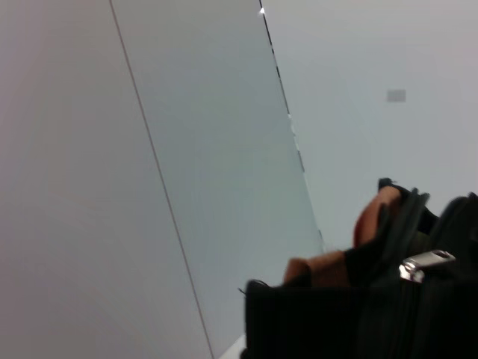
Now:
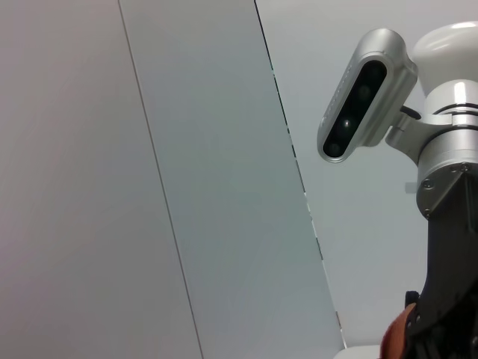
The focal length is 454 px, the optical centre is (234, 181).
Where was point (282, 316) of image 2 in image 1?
[263, 224]
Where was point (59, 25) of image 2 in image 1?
out of view
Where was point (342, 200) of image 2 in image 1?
[324, 111]
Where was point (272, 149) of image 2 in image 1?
[254, 59]
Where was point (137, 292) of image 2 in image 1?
[116, 197]
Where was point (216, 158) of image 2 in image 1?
[194, 65]
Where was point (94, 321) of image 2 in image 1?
[73, 224]
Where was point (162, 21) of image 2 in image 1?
out of view
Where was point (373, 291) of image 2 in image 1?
[352, 200]
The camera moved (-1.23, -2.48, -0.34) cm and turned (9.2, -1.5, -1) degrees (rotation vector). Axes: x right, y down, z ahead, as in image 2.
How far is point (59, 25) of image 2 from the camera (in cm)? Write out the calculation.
In image 1: out of view, so can't triangulate
Depth ~ 49.6 cm
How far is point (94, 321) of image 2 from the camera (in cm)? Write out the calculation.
In image 1: (73, 224)
Lens distortion: small
With the camera's turn undone = (73, 224) rotated by (-9.2, 1.5, 1) degrees = (81, 296)
Disparity in y = 296 - 321 = -25 px
Pixels from centre = 296 - 181 = 115 px
Depth = (focal length * move down - pixels from centre * move ahead) / disparity = (454 * (-2.48) - 115 * (-0.34)) / (-25) = (-1125.92 - (-39.1)) / (-25) = -1086.82 / (-25) = 43.5 cm
